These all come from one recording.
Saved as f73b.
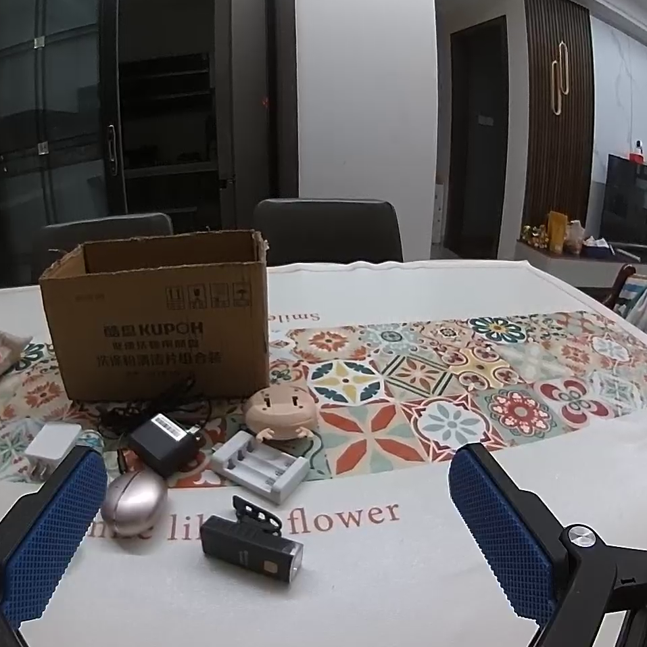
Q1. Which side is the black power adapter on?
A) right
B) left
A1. B

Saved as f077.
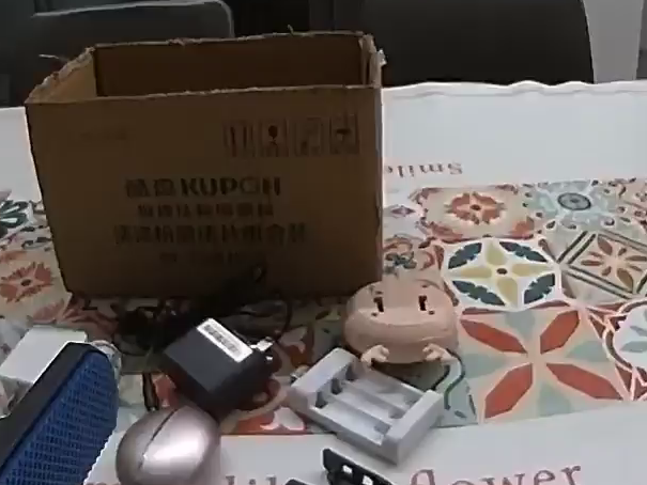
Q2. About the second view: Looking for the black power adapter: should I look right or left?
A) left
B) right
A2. A

